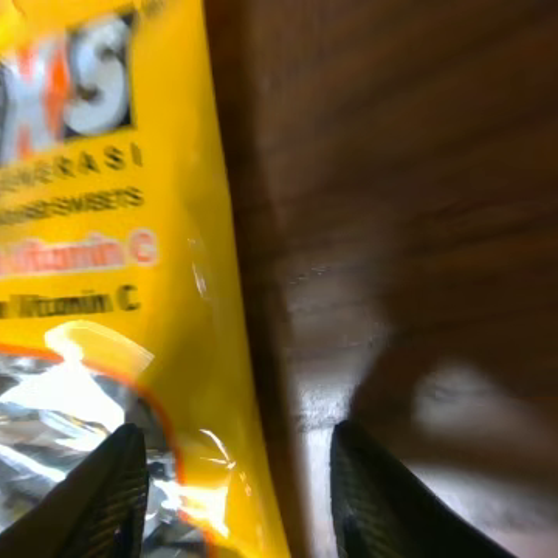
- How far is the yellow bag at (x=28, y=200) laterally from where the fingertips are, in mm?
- left: 37 mm
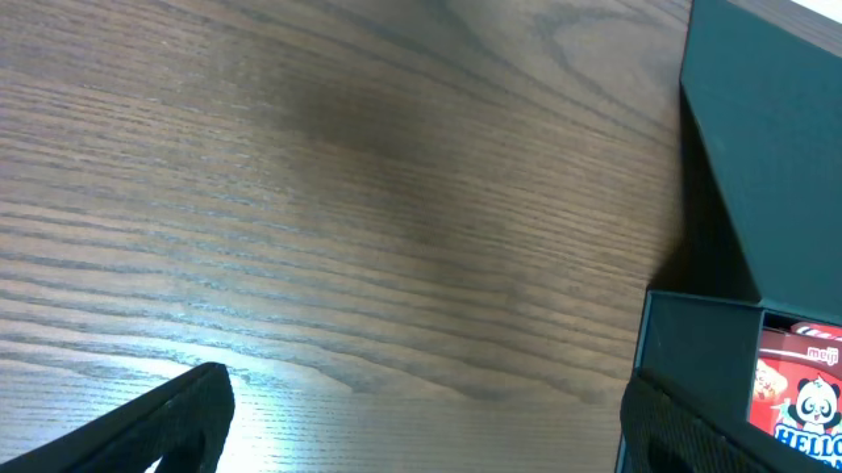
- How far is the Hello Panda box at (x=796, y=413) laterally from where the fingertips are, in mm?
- right: 212 mm
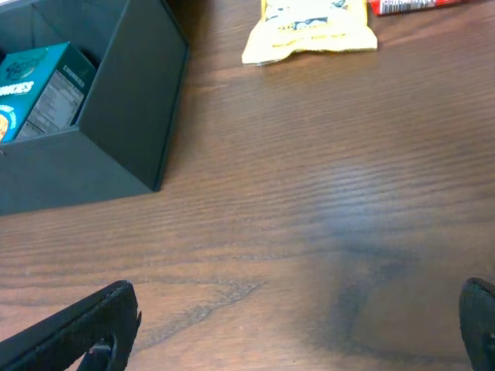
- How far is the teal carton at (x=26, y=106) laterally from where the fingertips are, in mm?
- left: 229 mm
